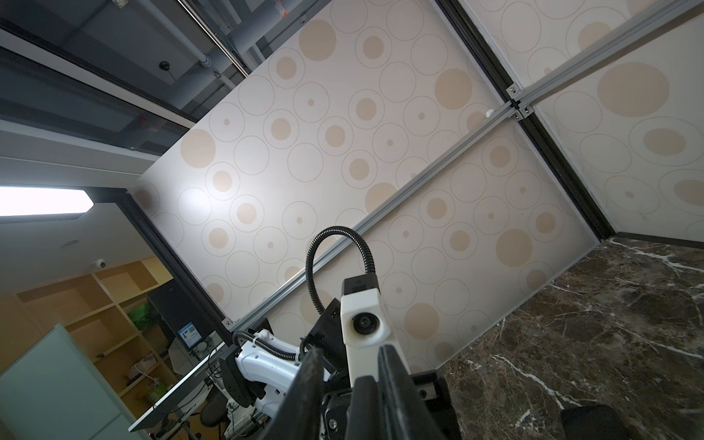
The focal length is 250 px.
Q: I'm wondering how far the surface at (584, 41) is from the surface at (114, 158).
a: 295.8 centimetres
b: 553.5 centimetres
c: 158.1 centimetres
A: a
Q: Roughly how far is the surface at (324, 322) from the surface at (223, 305) in the actual scene?
a: 60.3 centimetres
b: 114.6 centimetres
c: 16.7 centimetres
d: 31.7 centimetres
A: a
Q: Would the surface at (118, 147) be farther from the viewpoint than the surface at (324, 322)?
a: No
b: Yes
A: b
Q: Depth of the surface at (208, 197) from the viewer?
a: 108.9 centimetres
b: 72.5 centimetres
A: b
Q: Distance of the surface at (584, 41) from the lens?
a: 47.1 centimetres
b: 30.3 centimetres
A: a
Q: The surface at (114, 158) or the surface at (200, 148), which one's closer?
a: the surface at (200, 148)
b: the surface at (114, 158)
A: a
